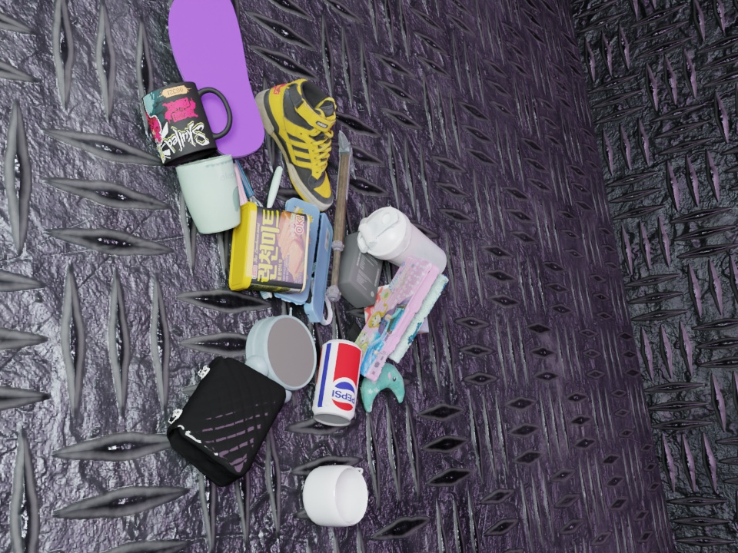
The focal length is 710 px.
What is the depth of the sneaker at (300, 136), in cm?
123.2
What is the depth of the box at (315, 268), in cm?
119.9
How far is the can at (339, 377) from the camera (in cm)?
118.4
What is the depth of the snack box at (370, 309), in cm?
134.3
